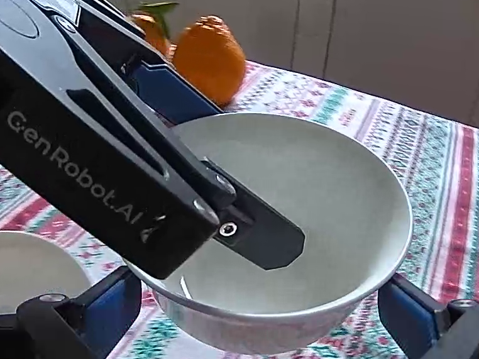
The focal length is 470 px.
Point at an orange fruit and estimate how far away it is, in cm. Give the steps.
Position in the image: (208, 55)
Opposite edges: (183, 31), (241, 82)
Span in pixels = √((241 − 183)² + (82 − 31)²) = 77 px
Physical span ≈ 8.1 cm
Distance = focal length × physical span / span in pixels = 470 × 8.1 / 77 = 49.4 cm
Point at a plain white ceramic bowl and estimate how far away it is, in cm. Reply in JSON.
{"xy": [320, 176], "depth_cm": 19.0}
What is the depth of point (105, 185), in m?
0.084
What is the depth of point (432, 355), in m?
0.074
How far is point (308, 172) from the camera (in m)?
0.192
